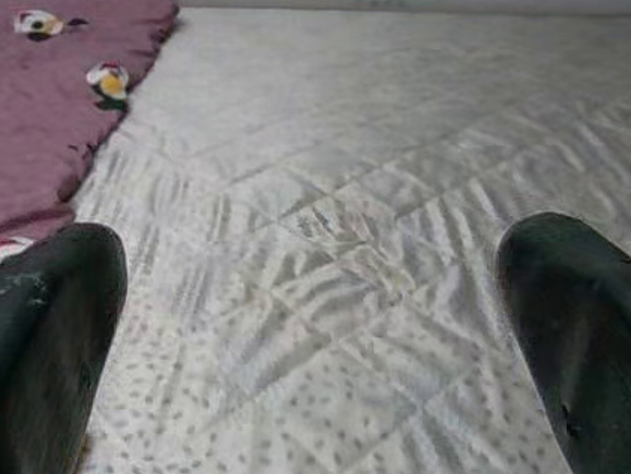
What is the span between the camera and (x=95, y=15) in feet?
3.739

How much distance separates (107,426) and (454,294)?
349mm

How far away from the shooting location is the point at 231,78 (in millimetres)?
1034

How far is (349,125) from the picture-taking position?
2.992ft

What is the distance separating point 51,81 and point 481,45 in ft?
2.631

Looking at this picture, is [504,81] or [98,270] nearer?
[98,270]

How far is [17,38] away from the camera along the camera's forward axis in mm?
1063

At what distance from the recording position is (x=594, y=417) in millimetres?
78

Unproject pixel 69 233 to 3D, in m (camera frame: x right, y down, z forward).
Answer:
(-0.037, -0.001, 0.089)

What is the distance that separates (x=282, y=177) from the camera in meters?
0.789

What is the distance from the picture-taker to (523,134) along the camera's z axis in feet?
2.993

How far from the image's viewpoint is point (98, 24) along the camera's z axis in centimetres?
111.5

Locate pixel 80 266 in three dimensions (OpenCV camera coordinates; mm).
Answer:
(-32, 4, 81)

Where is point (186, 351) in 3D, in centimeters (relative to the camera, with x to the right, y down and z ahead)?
(-11.7, 10.4, 54.7)

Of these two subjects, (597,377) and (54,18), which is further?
(54,18)

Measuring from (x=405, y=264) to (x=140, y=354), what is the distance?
0.289 meters

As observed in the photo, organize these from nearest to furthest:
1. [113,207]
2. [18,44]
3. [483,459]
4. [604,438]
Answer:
[604,438], [483,459], [113,207], [18,44]

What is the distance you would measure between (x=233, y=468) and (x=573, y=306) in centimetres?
42.3

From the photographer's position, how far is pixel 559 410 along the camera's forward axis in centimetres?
8.8

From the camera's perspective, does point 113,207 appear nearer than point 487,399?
No

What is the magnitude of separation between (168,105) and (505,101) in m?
0.542

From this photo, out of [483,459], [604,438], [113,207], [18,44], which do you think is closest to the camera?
[604,438]

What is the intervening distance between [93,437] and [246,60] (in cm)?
79.0
